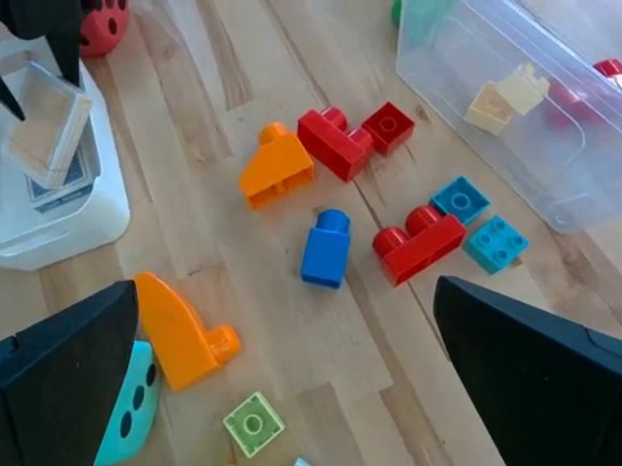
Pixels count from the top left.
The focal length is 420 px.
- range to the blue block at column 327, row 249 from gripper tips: 22 centimetres
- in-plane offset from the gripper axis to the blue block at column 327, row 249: right: 4 centimetres / down: 7 centimetres
